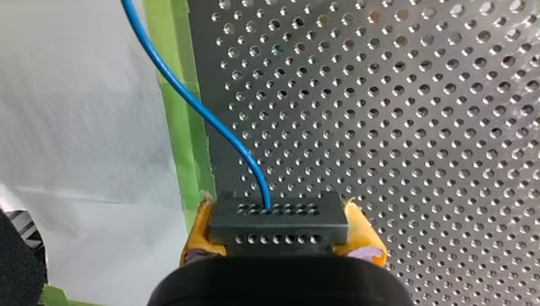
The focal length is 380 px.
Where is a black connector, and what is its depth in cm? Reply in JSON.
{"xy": [280, 216], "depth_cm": 11.2}
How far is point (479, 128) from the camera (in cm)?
32.7
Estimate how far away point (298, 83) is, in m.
0.341
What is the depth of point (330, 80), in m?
0.334
